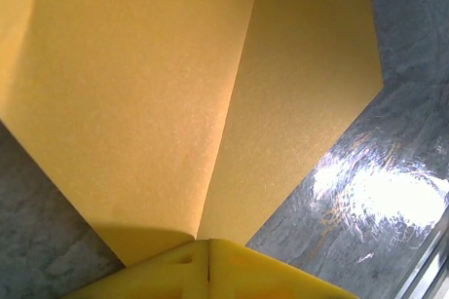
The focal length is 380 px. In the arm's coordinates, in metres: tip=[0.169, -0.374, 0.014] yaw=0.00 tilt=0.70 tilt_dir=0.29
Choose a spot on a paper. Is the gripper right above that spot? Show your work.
Paper: pixel (93, 6)
Going straight down, the gripper lands at: (202, 259)
Offset right in the image ≈ -0.024 m
Offset up in the image ≈ 0.060 m
Image right, in the arm's axes = (cos(yaw), sin(yaw)) = (cos(0.00), sin(0.00)) = (1.000, 0.000)
Image up, in the arm's axes = (-sin(yaw), cos(yaw)) = (0.000, 1.000)
Move = offset right × image right + offset up × image up = -0.024 × (1.000, 0.000) + 0.060 × (0.000, 1.000) = (-0.024, 0.060) m
Target = tip + move = (0.169, -0.374) + (-0.024, 0.060) = (0.145, -0.314) m
Distance to move = √((-0.024)² + 0.060²) = 0.065 m
Lined up (within 0.02 m)? 0.065 ≥ 0.02, so no
